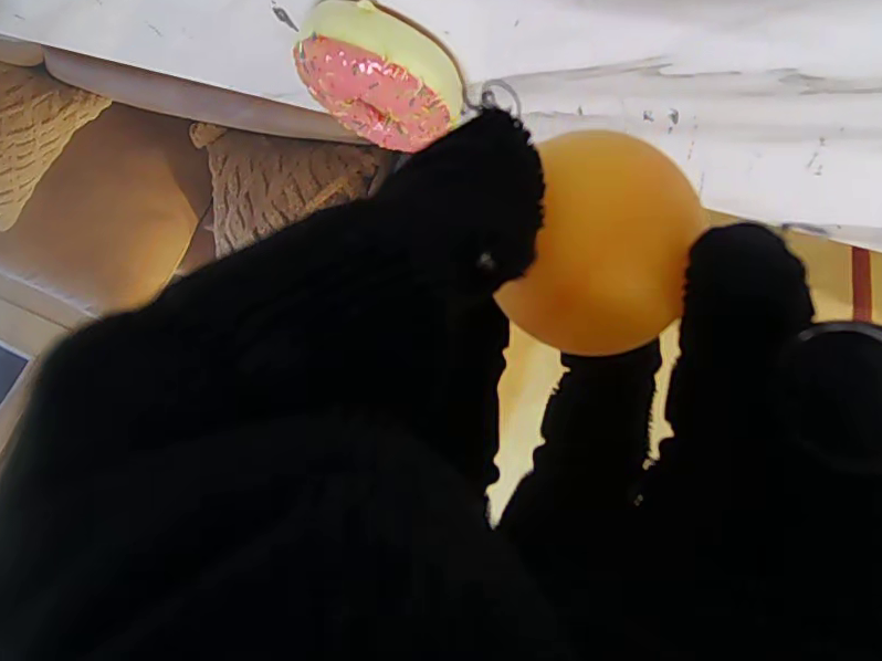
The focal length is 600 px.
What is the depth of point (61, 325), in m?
0.554
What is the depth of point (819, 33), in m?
0.196
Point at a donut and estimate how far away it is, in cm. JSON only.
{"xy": [378, 73], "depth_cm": 26.4}
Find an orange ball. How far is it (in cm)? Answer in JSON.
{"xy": [594, 300], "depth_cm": 11.4}
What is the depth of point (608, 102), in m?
0.283
